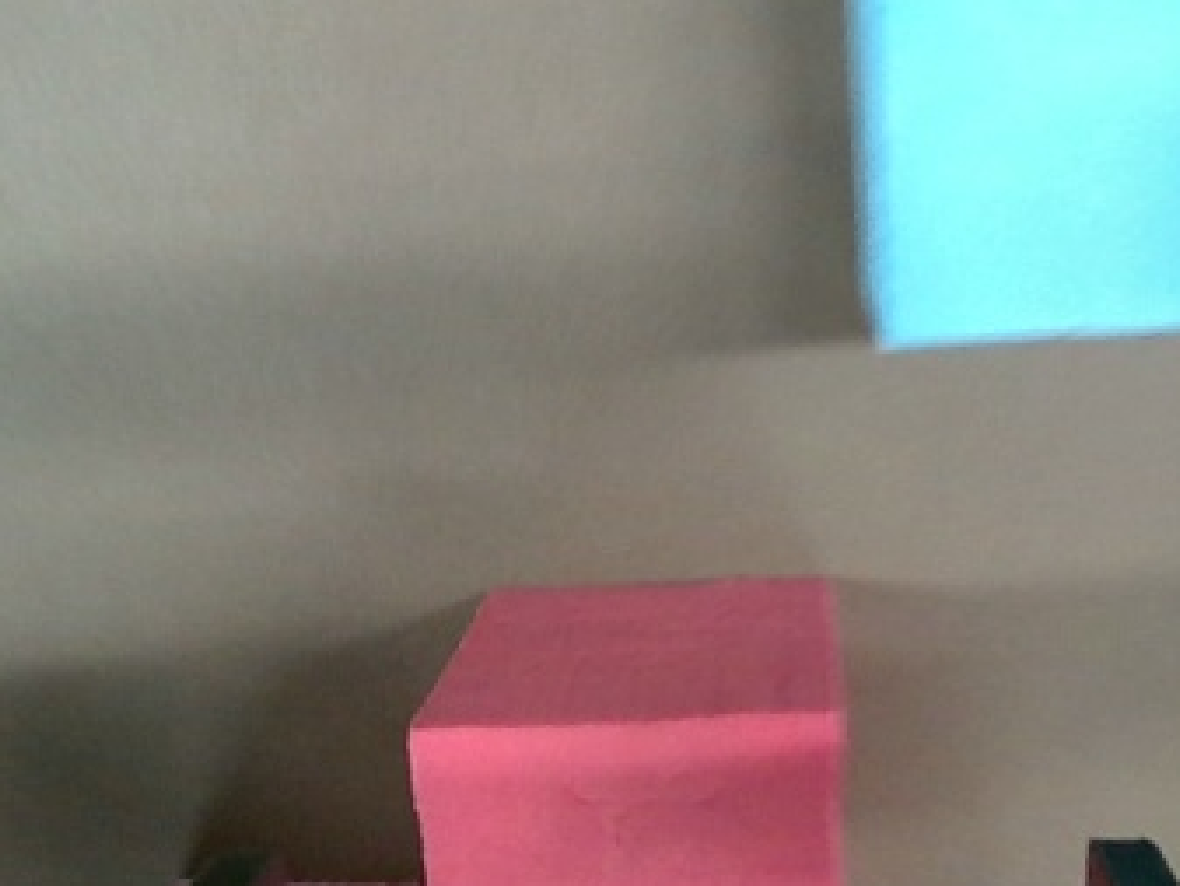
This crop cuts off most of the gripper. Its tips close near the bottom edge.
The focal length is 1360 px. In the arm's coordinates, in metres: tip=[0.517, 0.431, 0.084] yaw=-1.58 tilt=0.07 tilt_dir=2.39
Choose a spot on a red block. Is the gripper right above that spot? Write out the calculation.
Red block: pixel (625, 747)
Going straight down, the gripper lands at: (705, 785)
Gap right in the picture ≈ -0.011 m
Gap up in the picture ≈ 0.006 m
Picture right, in the arm's axes = (cos(yaw), sin(yaw)) = (cos(-1.58), sin(-1.58)) = (-0.009, -1.000)
Picture up, in the arm's axes = (-sin(yaw), cos(yaw)) = (1.000, -0.009)
Move = gap right × picture right + gap up × picture up = -0.011 × (-0.009, -1.000) + 0.006 × (1.000, -0.009) = (0.006, 0.011) m
New position = tip + move = (0.517, 0.431) + (0.006, 0.011) = (0.523, 0.442) m
Length of the move = √(0.006² + 0.011²) = 0.013 m
Lined up (within 0.02 m)? 0.013 < 0.02, so yes
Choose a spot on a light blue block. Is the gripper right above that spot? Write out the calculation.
Light blue block: pixel (1108, 40)
Going straight down, the gripper lands at: (705, 785)
Gap right in the picture ≈ 0.052 m
Gap up in the picture ≈ 0.098 m
Picture right, in the arm's axes = (cos(yaw), sin(yaw)) = (cos(-1.58), sin(-1.58)) = (-0.009, -1.000)
Picture up, in the arm's axes = (-sin(yaw), cos(yaw)) = (1.000, -0.009)
Move = gap right × picture right + gap up × picture up = 0.052 × (-0.009, -1.000) + 0.098 × (1.000, -0.009) = (0.098, -0.053) m
New position = tip + move = (0.517, 0.431) + (0.098, -0.053) = (0.615, 0.378) m
Length of the move = √(0.098² + (-0.053)²) = 0.111 m
Lined up (within 0.02 m)? 0.111 ≥ 0.02, so no
